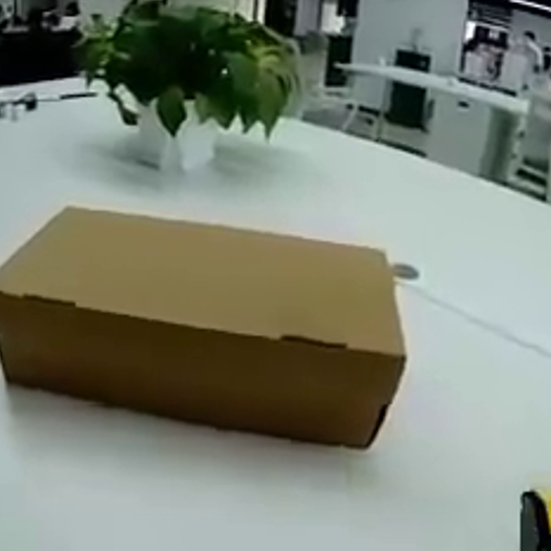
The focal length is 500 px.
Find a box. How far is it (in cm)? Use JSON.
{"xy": [230, 327], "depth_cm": 30.9}
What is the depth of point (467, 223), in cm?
74.9
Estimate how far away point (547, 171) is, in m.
2.516
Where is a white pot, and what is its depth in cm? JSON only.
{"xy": [188, 150], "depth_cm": 83.0}
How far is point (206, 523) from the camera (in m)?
0.284
